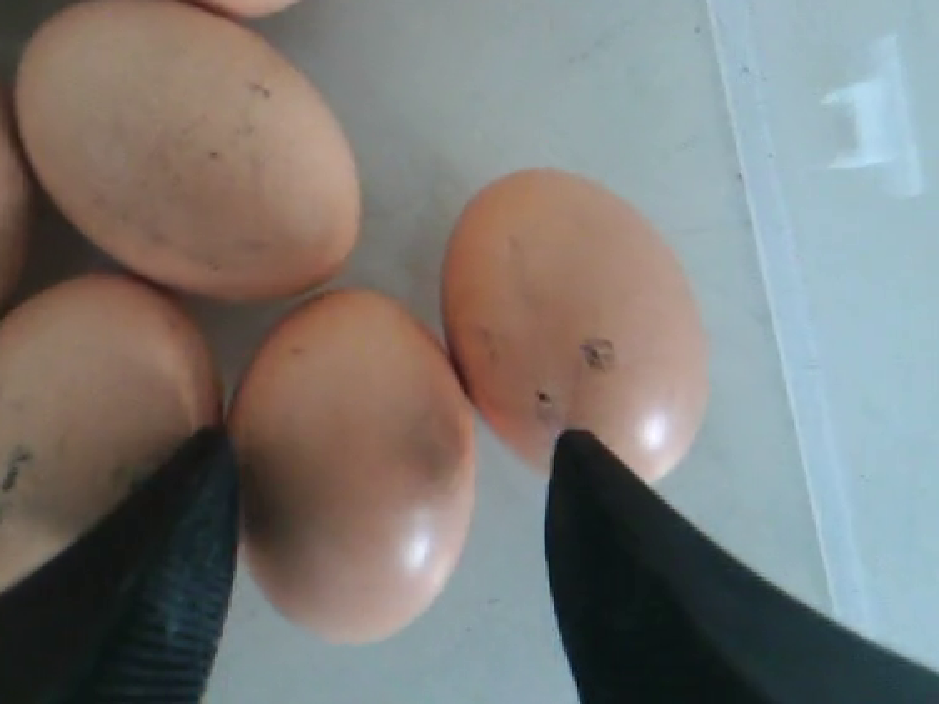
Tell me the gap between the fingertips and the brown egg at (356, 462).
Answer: About 8 millimetres from the brown egg at (356, 462).
